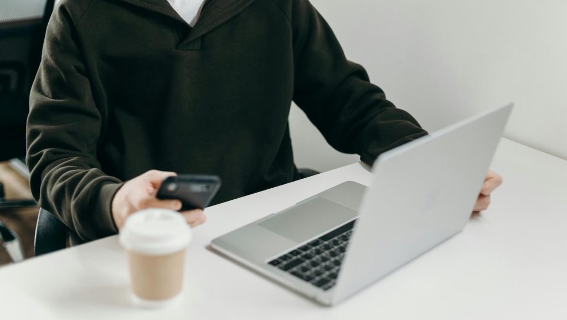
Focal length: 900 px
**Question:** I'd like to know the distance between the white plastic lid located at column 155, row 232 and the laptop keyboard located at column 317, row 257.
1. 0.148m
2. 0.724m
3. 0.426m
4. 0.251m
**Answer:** 4. 0.251m

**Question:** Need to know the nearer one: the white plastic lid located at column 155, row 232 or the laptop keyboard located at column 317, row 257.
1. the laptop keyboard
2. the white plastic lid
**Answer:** 2. the white plastic lid

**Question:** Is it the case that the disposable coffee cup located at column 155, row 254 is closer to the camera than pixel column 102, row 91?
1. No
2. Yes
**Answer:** 2. Yes

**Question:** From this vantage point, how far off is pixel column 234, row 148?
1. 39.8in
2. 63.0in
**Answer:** 2. 63.0in

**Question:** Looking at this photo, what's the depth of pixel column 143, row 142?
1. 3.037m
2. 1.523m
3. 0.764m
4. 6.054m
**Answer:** 2. 1.523m

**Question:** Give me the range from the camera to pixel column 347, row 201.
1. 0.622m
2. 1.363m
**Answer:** 2. 1.363m

